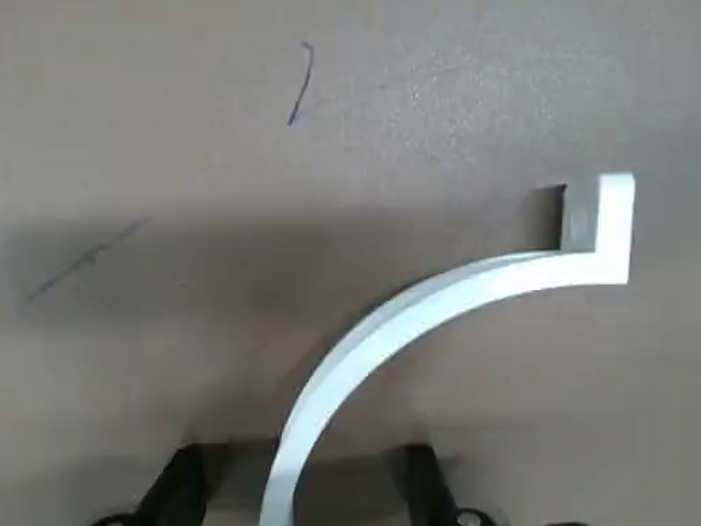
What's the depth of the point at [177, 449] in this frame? Around 5.8 inches
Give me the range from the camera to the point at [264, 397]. Around 5.7 inches
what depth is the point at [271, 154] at Around 5.4 inches
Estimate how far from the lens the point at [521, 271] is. Around 4.8 inches
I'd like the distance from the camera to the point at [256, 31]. Around 5.2 inches
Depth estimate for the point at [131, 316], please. Around 5.6 inches
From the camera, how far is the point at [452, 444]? Around 5.8 inches
